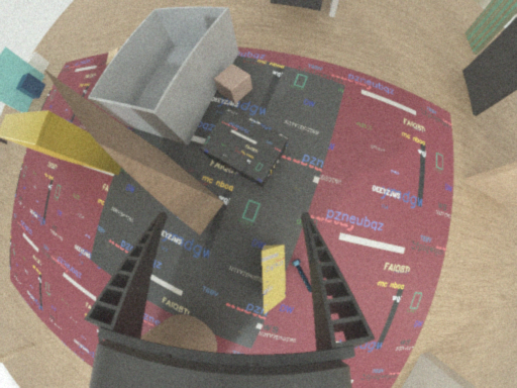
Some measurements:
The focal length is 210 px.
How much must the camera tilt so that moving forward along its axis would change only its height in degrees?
9°
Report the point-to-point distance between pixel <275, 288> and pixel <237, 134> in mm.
167 mm
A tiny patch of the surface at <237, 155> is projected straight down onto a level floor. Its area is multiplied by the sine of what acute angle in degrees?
90°
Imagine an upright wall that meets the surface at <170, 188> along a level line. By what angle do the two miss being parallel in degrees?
0°
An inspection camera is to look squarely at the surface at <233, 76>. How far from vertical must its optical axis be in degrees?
0°
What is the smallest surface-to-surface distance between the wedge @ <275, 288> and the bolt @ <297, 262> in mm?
8 mm
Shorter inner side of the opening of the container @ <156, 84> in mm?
119 mm
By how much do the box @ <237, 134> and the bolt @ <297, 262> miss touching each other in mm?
90 mm
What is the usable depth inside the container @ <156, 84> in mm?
86 mm
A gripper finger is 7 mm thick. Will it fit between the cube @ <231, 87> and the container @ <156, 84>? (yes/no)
no
